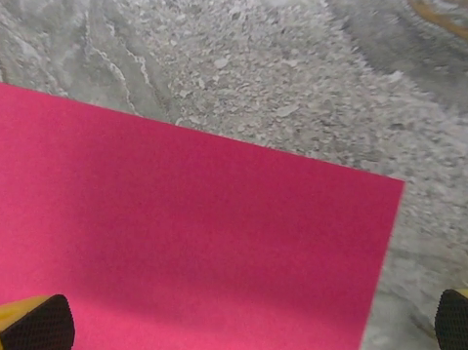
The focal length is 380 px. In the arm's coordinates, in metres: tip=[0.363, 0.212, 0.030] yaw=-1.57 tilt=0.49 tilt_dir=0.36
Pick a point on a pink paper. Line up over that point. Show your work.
Pink paper: pixel (215, 261)
Going straight down, the gripper lands at: (263, 293)
Offset right in the image: about -0.014 m
Offset up in the image: about 0.009 m
Image right, in the arm's axes = (cos(yaw), sin(yaw)) = (cos(-1.57), sin(-1.57)) = (0.001, -1.000)
Image up, in the arm's axes = (-sin(yaw), cos(yaw)) = (1.000, 0.001)
Move = offset right * image right + offset up * image up = -0.014 * (0.001, -1.000) + 0.009 * (1.000, 0.001) = (0.009, 0.014) m
New position = tip + move = (0.363, 0.212) + (0.009, 0.014) = (0.372, 0.226) m
Length of the move = sqrt(0.009^2 + 0.014^2) = 0.017 m
Lined up before the move (within 0.02 m)? 0.017 < 0.02, so yes
